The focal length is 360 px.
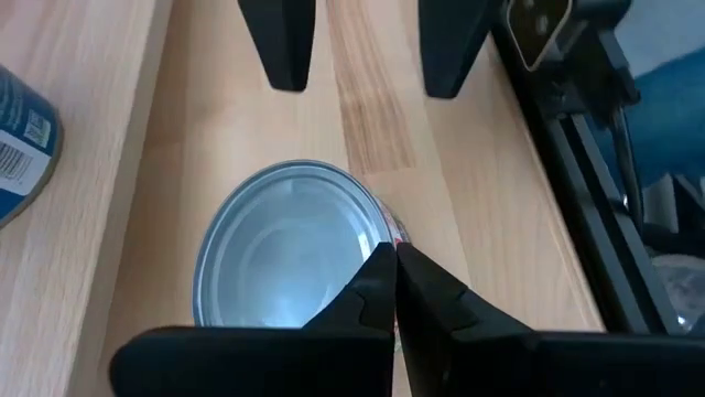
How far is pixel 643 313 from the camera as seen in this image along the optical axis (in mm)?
147

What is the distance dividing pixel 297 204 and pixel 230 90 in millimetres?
121

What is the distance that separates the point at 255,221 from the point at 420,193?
0.084m

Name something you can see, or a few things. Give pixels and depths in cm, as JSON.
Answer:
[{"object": "flat silver-topped tin", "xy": [289, 248], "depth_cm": 13.4}, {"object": "blue-labelled tin", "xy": [22, 143], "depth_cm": 13.8}]

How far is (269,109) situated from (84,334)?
14.0cm

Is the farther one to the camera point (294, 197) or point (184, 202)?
point (184, 202)

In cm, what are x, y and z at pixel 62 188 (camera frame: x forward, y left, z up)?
(15.0, 12.5, 0.6)

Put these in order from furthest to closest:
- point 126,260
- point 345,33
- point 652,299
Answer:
point 345,33 > point 126,260 > point 652,299

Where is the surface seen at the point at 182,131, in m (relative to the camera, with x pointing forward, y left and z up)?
(0.211, 0.103, 0.042)

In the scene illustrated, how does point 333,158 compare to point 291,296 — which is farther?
point 333,158

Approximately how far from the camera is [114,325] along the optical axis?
171 millimetres

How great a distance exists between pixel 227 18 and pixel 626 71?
9.17 inches

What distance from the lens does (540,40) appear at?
169 millimetres

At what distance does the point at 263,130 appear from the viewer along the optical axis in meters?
0.205

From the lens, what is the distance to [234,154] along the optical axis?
201 millimetres

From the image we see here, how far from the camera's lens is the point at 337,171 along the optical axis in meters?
0.131

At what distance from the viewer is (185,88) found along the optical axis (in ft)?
0.733

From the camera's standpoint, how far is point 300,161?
0.136 meters
